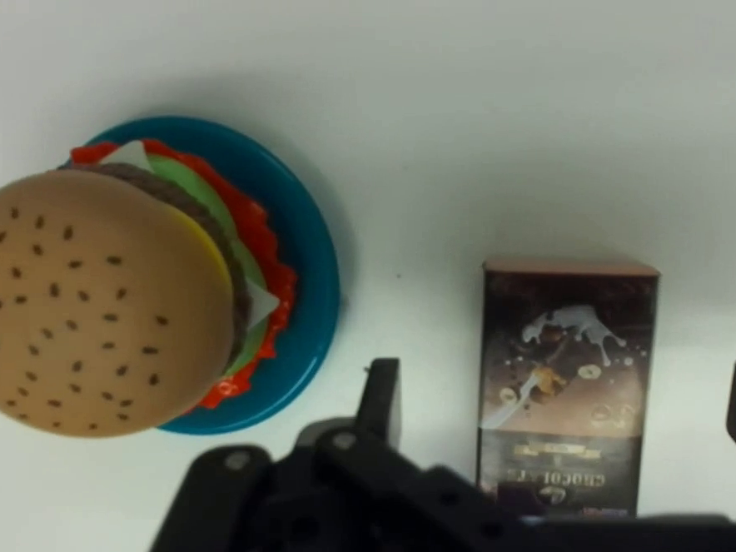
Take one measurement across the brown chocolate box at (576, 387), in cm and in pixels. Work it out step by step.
True size: about 4.7 cm
Edges: (480, 385), (646, 390)
Apparent size = sqrt((646 - 480)^2 + (390 - 385)^2) = 166 px
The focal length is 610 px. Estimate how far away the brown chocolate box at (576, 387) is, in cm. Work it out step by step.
Depth = focal length * true size / apparent size = 610 * 4.7 / 166 = 17.3 cm
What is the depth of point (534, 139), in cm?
18.0
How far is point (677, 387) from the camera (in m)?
0.192
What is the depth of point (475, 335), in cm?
19.4
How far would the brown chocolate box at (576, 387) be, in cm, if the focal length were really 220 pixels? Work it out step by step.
Depth = focal length * true size / apparent size = 220 * 4.7 / 166 = 6.2 cm
